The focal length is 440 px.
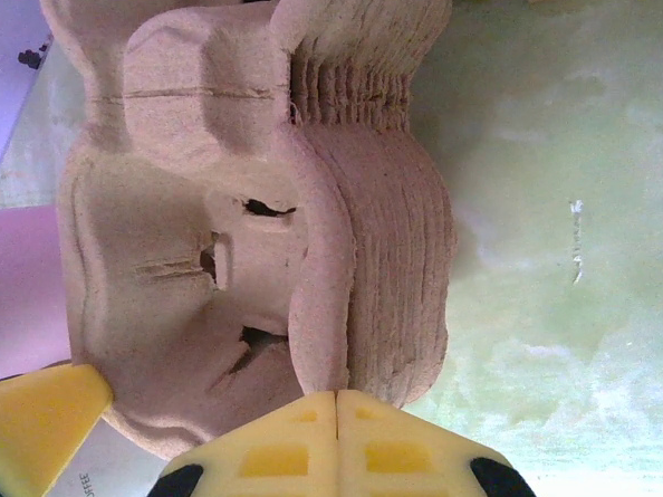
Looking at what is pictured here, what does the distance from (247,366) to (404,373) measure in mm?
66

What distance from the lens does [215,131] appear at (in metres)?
0.100

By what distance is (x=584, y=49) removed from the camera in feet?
0.440

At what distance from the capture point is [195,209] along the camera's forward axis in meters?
0.161

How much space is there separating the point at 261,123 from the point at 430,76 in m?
0.094

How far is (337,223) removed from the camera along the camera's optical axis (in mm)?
91

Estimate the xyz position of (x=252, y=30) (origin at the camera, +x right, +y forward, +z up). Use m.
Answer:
(-0.017, 0.094, 0.048)

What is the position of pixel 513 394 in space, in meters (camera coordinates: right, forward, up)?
(0.072, 0.171, -0.057)

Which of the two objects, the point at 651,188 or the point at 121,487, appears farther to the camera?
the point at 121,487

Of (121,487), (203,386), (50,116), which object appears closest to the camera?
(203,386)

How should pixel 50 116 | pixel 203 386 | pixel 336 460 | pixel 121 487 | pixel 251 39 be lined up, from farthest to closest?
pixel 50 116
pixel 121 487
pixel 203 386
pixel 251 39
pixel 336 460

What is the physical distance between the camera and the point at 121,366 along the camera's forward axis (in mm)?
148

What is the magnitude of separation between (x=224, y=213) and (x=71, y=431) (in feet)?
0.279

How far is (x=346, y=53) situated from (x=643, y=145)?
96mm

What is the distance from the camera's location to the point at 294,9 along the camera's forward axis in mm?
86

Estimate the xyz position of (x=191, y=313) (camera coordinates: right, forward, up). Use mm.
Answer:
(-54, 167, -25)

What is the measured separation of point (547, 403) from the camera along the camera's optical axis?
16.3 centimetres

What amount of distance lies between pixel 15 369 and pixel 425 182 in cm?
25.1

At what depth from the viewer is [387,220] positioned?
0.105m

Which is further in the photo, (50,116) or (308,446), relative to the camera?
(50,116)

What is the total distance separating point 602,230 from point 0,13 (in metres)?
0.494

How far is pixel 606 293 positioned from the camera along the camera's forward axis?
14.4 cm

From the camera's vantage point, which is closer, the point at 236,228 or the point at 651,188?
the point at 651,188
